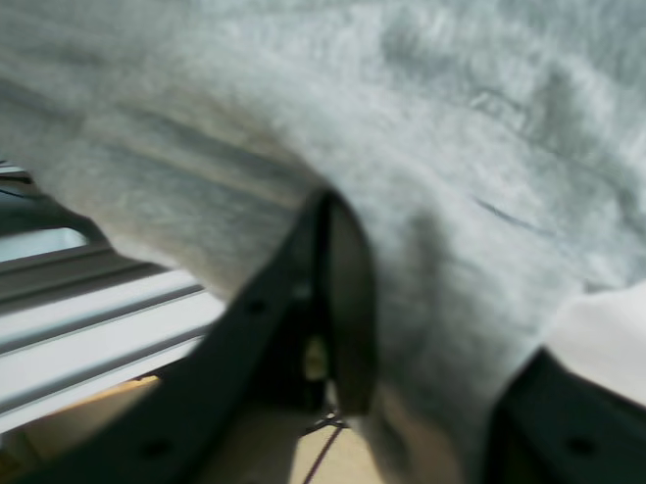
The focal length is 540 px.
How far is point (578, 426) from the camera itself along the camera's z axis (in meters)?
0.063

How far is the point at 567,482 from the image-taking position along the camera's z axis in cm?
5.5

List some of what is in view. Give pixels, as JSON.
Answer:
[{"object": "t-shirt", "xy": [426, 98]}]

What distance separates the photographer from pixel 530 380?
7.3cm

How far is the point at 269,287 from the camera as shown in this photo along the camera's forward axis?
0.094m

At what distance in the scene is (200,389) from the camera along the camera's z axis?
71 mm

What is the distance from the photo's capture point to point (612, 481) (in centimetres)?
5.4

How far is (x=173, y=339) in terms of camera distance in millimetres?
277

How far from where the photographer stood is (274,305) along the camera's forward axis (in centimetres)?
8.9
